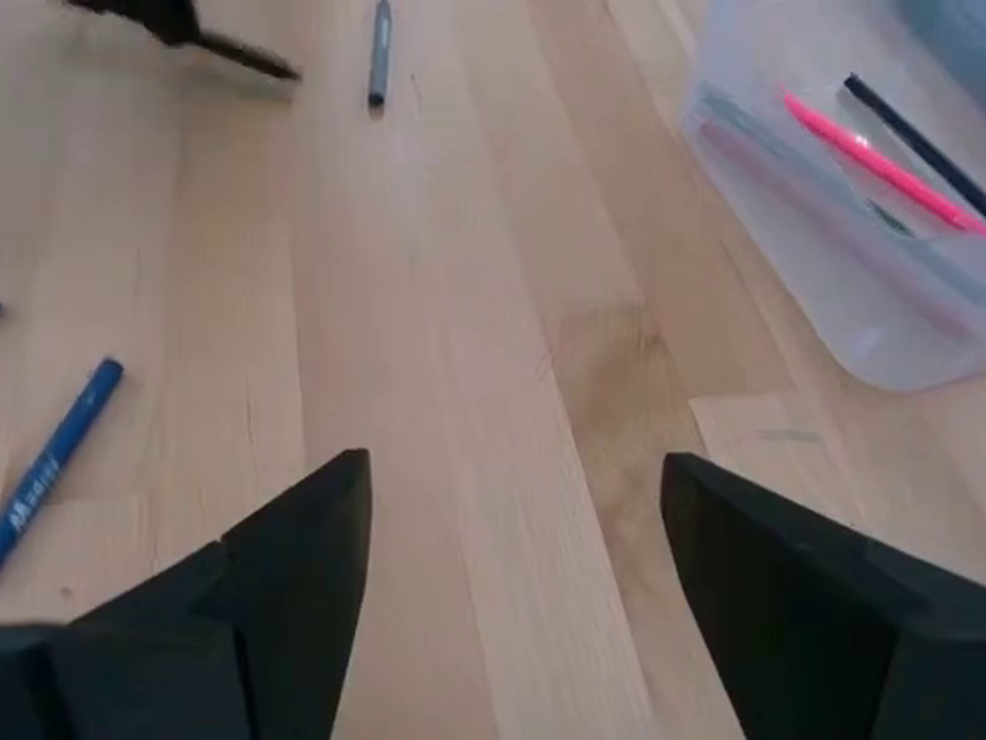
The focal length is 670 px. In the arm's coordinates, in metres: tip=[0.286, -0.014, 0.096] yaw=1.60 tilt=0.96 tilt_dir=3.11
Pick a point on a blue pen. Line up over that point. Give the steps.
Blue pen: at (7, 531)
Where the gripper would land: (460, 628)
Gap right in the picture: about -0.134 m
Gap up in the picture: about 0.023 m
Picture right, in the arm's axes = (cos(yaw), sin(yaw)) = (cos(1.60), sin(1.60)) = (-0.029, 1.000)
Picture up, in the arm's axes = (-sin(yaw), cos(yaw)) = (-1.000, -0.029)
Move = gap right * picture right + gap up * picture up = -0.134 * (-0.029, 1.000) + 0.023 * (-1.000, -0.029) = (-0.019, -0.135) m
Goal = tip + move = (0.286, -0.014) + (-0.019, -0.135) = (0.267, -0.149) m
Distance to move = sqrt((-0.019)^2 + (-0.135)^2) = 0.136 m
Lined up to begin with (within 0.02 m)? 0.136 >= 0.02, so no
